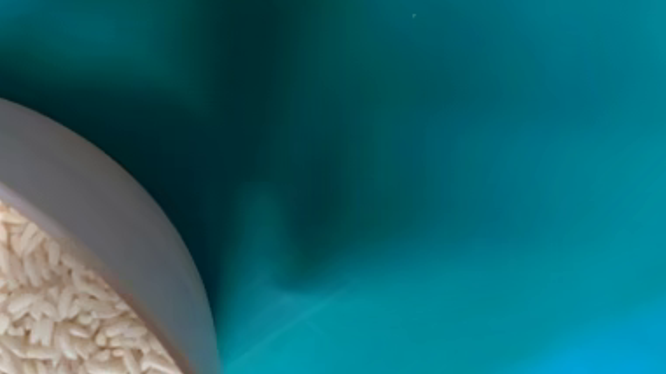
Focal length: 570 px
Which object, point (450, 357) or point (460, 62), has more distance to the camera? Point (450, 357).
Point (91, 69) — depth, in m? 0.095 metres.
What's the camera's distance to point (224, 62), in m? 0.097 metres.
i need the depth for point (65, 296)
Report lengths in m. 0.090 metres.
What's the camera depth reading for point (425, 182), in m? 0.107 metres.
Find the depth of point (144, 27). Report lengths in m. 0.094 metres.
